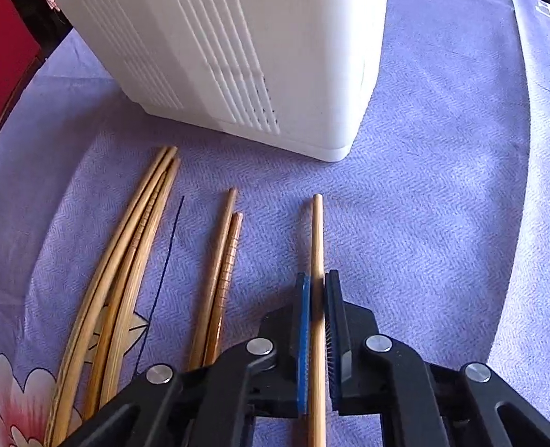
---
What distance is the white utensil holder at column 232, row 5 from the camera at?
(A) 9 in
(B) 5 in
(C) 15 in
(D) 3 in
(D)
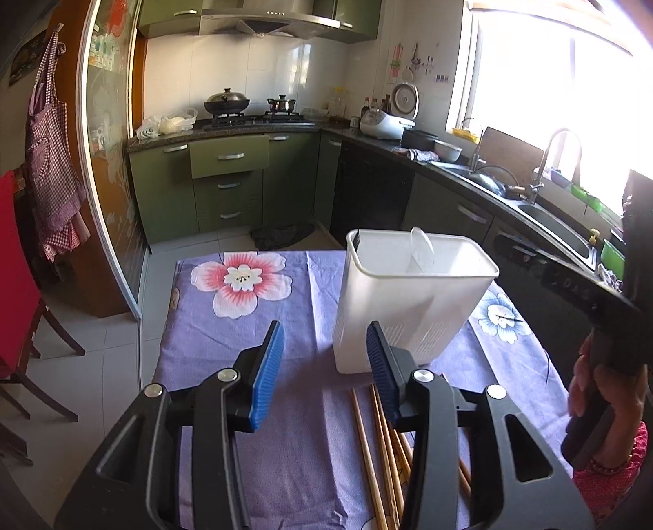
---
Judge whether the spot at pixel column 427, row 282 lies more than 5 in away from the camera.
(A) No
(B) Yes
(B)
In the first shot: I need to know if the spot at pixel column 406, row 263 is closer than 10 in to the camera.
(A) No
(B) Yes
(B)
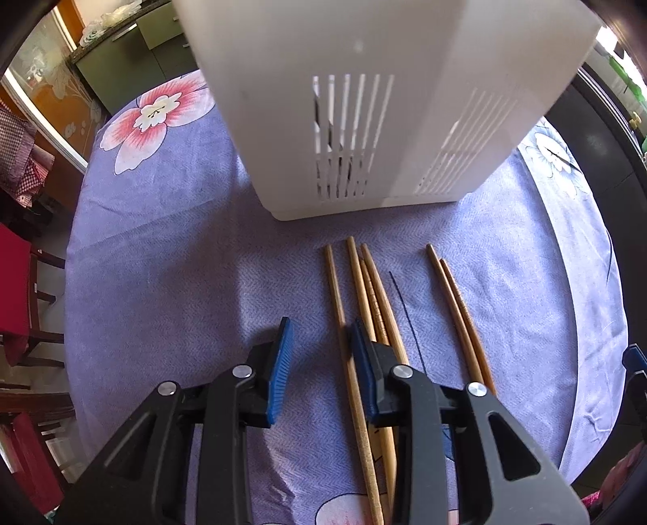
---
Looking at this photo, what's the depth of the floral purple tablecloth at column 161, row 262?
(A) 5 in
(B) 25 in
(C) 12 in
(A)
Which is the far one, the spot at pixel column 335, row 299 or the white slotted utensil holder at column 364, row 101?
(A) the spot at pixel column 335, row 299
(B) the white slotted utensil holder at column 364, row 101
(A)
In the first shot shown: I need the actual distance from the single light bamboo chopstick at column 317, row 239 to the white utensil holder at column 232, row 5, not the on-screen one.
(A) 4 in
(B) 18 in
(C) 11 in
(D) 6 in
(A)
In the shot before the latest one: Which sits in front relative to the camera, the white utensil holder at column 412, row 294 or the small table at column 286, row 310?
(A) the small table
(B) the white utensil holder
(B)
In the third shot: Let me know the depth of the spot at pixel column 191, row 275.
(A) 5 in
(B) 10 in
(A)
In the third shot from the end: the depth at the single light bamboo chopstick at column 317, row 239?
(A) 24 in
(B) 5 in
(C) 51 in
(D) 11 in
(B)
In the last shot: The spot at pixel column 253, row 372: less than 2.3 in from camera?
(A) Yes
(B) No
(B)
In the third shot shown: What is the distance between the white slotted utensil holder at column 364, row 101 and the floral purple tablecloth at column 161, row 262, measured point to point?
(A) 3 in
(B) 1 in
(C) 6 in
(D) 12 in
(C)
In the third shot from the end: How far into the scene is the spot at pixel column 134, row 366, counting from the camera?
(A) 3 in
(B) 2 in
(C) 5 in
(C)
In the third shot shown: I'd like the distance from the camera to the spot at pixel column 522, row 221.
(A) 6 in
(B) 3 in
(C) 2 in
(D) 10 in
(A)
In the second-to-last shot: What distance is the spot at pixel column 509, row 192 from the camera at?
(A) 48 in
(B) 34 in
(B)
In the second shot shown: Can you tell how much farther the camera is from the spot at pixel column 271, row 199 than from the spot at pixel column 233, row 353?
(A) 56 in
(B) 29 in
(A)
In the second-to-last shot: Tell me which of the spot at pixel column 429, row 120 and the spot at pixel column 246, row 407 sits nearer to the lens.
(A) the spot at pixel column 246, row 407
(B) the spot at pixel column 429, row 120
(A)
